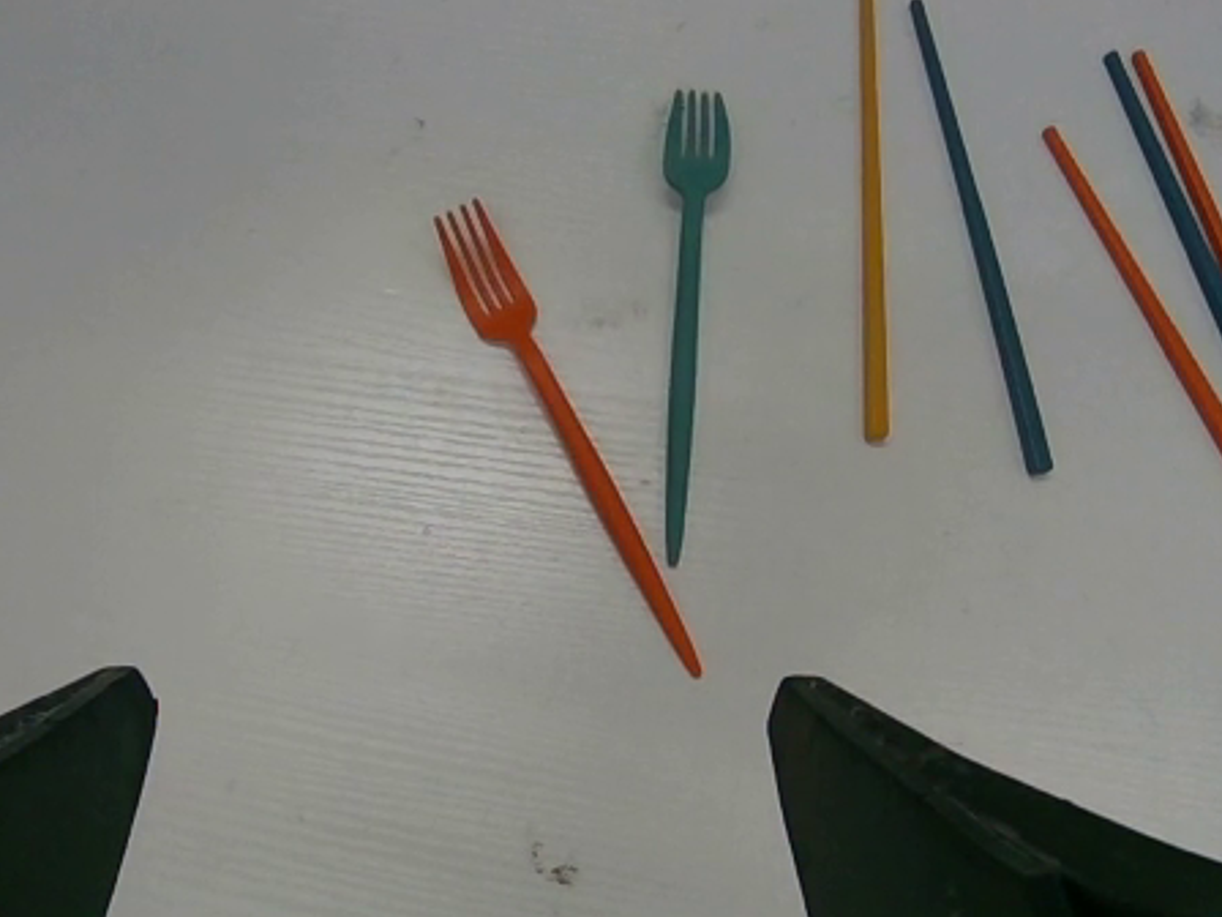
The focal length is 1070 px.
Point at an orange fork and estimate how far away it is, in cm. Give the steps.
Pixel: (571, 432)
Endpoints: (451, 210), (666, 639)
Apparent size = √((666 − 451)² + (639 − 210)²) = 480 px
True size ≈ 16.8 cm
Depth = focal length × true size ÷ apparent size = 1070 × 16.8 ÷ 480 = 37.5 cm
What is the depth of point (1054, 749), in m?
0.34
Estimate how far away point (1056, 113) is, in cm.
38.3
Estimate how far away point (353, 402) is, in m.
0.36
